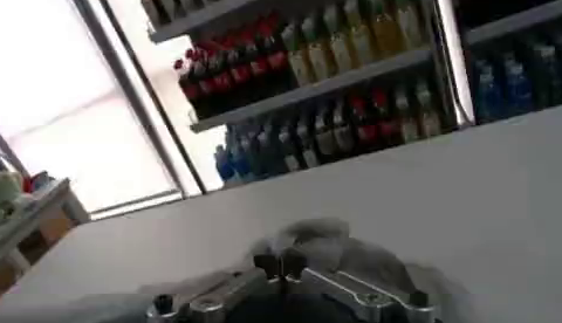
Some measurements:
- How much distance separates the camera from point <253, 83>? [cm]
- ~140.5 centimeters
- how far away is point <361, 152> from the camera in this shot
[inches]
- ~55.2 inches
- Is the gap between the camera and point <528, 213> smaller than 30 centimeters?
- No
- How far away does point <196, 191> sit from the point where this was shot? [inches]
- ~97.8 inches
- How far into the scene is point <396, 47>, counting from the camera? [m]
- ~1.238 meters
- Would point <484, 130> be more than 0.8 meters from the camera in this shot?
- No
